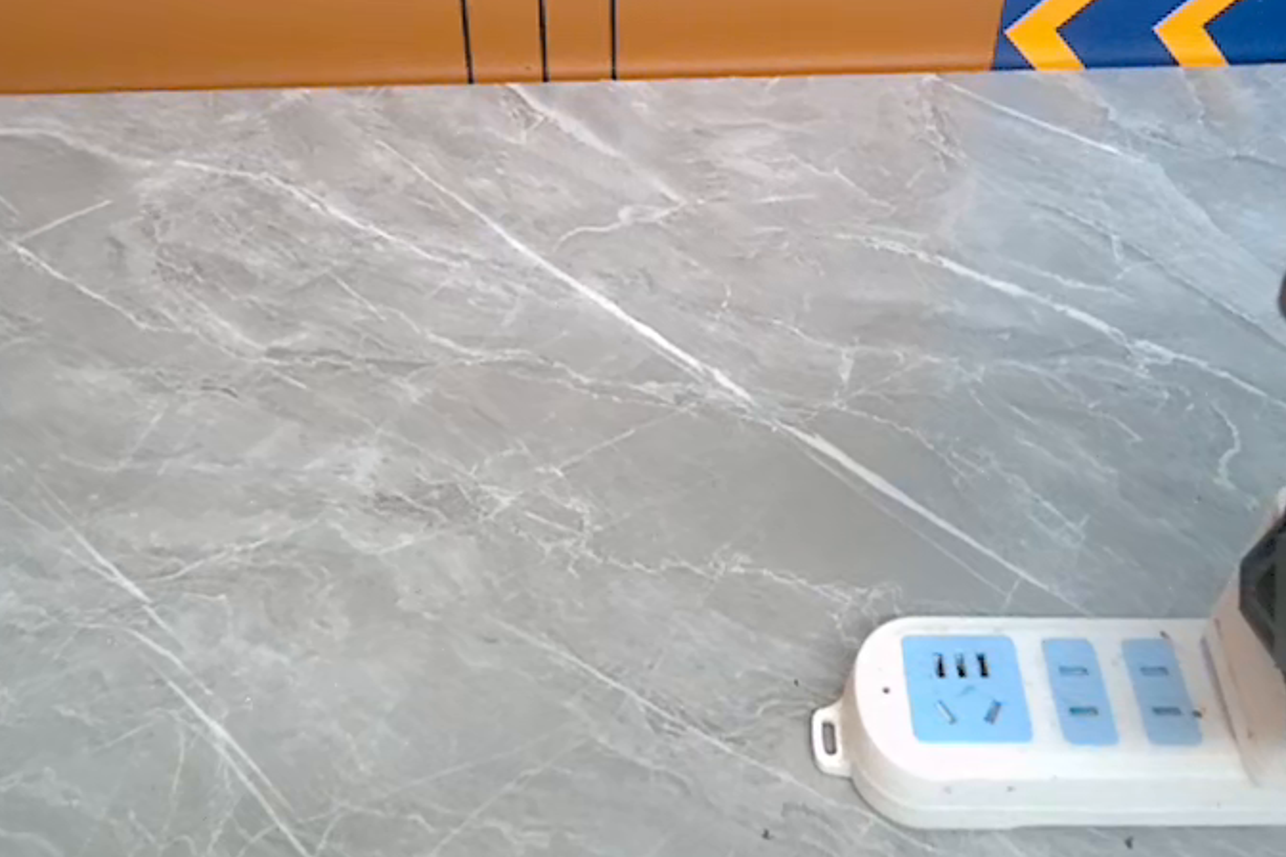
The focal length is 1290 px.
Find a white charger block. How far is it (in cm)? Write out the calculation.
Position in the image: (992, 718)
Endpoints: (1163, 618), (1163, 825)
Span in pixels = 825 − 618 = 207 px
Real span ≈ 5.7 cm
Depth = focal length × real span ÷ span in pixels = 1290 × 5.7 ÷ 207 = 35.5 cm
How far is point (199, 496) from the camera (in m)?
0.43
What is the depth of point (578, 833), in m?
0.36
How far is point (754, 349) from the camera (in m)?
0.50
